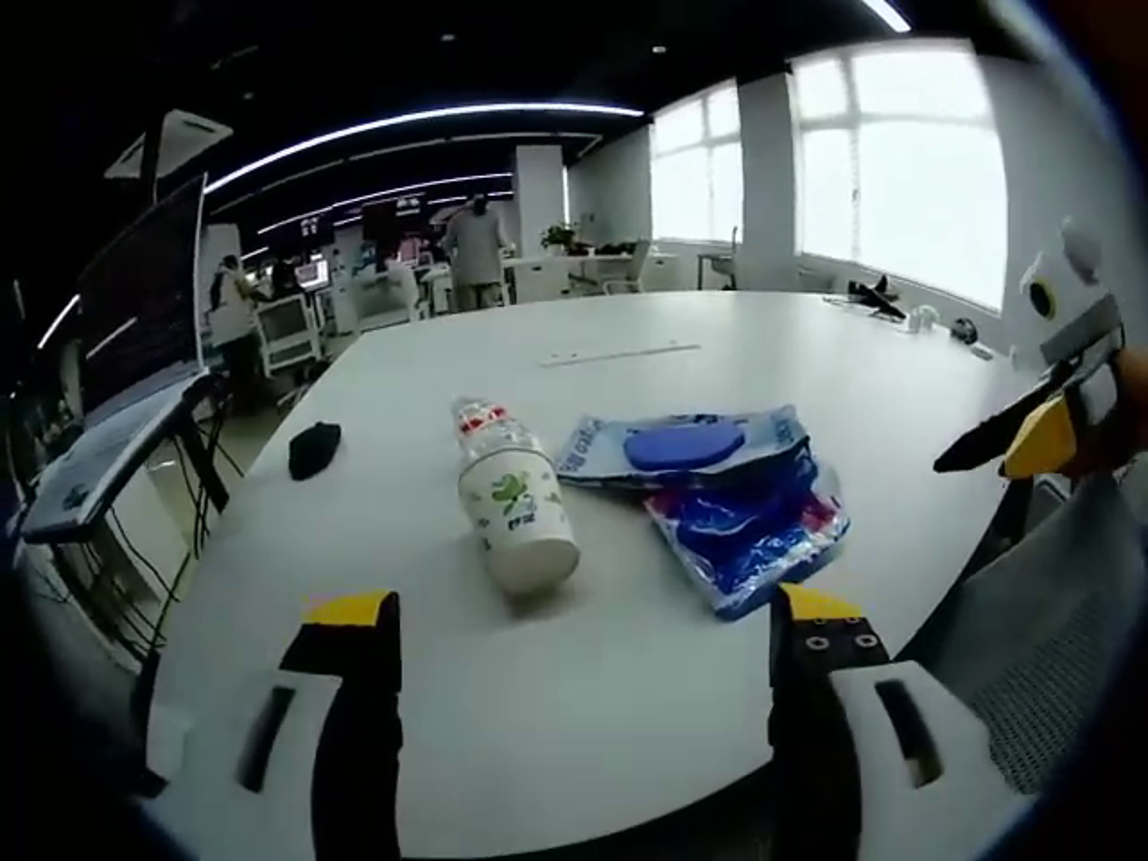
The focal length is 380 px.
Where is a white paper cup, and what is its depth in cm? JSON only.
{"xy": [508, 492], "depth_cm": 22.3}
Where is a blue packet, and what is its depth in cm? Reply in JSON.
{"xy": [747, 533], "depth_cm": 22.5}
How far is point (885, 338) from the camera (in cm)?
79.7
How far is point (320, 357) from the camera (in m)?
2.300
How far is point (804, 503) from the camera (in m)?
0.243
